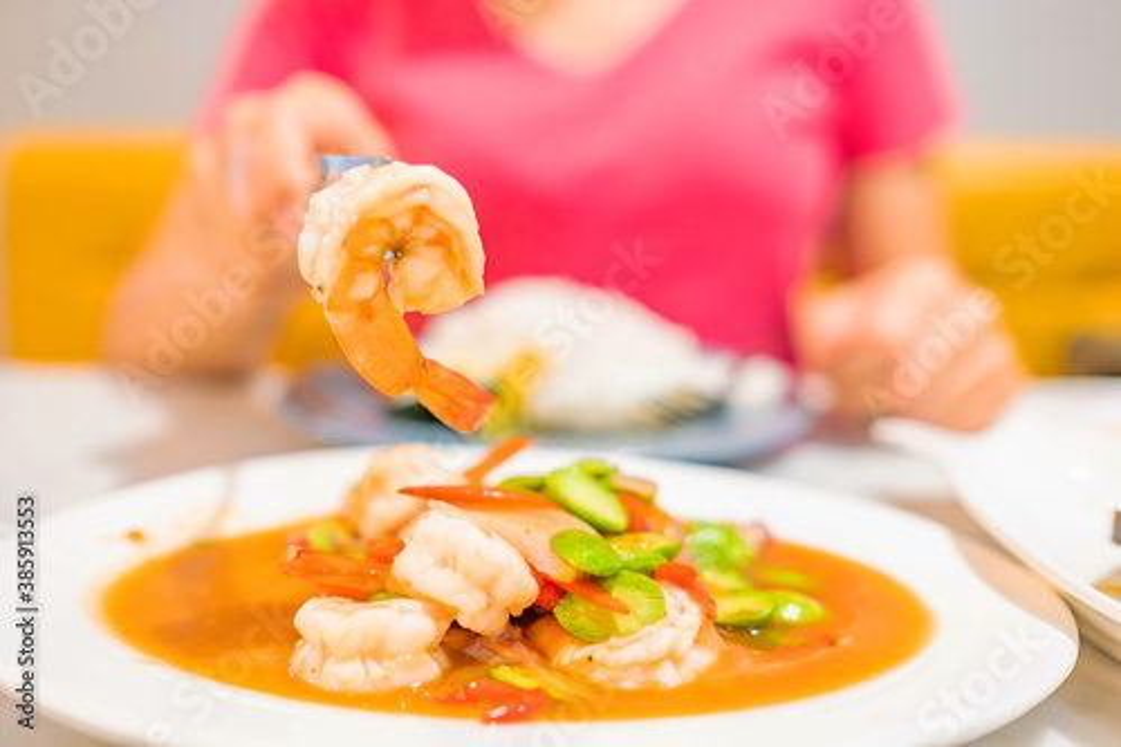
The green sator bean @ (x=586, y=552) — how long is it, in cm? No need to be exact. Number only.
2
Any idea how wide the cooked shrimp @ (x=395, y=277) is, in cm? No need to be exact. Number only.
4
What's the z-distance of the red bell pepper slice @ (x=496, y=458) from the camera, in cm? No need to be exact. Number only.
51
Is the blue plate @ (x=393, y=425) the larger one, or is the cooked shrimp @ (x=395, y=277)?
blue plate
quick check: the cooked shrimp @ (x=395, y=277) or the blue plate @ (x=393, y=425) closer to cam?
cooked shrimp
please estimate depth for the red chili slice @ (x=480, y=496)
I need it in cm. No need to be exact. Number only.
47
